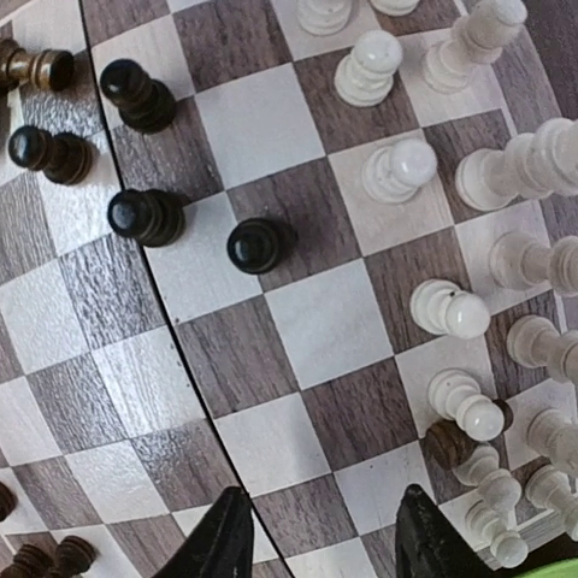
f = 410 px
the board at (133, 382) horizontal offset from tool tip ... 6 centimetres left
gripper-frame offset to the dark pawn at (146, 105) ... 5 centimetres left, 9 centimetres up and 4 centimetres forward
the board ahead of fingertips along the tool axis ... 3 centimetres
